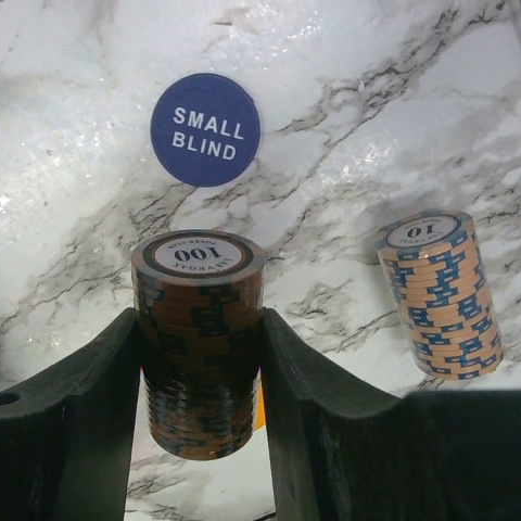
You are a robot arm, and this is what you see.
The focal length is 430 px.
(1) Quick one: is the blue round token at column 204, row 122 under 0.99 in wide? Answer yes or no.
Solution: No
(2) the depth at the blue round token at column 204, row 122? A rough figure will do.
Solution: ~7 in
